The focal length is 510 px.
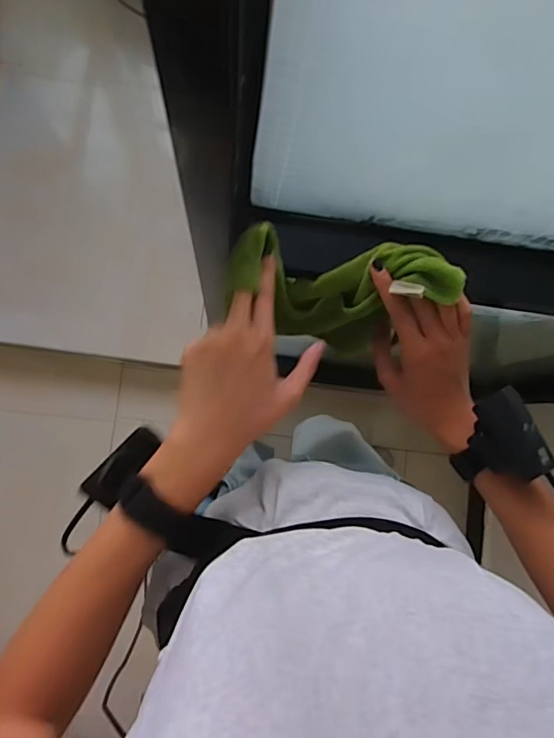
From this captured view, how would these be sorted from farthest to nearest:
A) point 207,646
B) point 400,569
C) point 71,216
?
point 71,216, point 400,569, point 207,646

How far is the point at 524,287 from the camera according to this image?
4.243 ft

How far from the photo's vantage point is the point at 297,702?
21.0 centimetres

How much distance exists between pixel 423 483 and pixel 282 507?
105.3cm

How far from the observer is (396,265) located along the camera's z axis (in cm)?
40.8

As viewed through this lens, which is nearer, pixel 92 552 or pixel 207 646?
pixel 207 646

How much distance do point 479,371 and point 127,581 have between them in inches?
47.68

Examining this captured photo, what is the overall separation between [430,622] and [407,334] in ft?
0.788

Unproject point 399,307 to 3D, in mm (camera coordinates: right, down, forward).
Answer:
(99, -50, 410)

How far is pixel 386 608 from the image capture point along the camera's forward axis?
23.9 centimetres

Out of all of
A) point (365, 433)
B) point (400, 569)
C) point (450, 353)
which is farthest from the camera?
point (365, 433)

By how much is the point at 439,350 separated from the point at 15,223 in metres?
1.411

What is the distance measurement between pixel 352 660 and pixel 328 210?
0.320 m

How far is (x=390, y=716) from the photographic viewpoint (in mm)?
194

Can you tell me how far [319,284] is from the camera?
1.401ft

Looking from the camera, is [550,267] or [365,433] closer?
[550,267]

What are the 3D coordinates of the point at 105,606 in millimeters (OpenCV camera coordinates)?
(-118, 164, 351)

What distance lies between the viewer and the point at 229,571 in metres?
0.307

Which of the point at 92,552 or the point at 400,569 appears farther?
the point at 92,552

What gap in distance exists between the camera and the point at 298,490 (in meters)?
0.399

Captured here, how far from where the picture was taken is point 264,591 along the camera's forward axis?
0.265 m

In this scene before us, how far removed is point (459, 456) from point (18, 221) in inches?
57.07

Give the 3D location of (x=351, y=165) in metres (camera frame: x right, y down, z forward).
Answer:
(0.158, -0.435, 1.087)
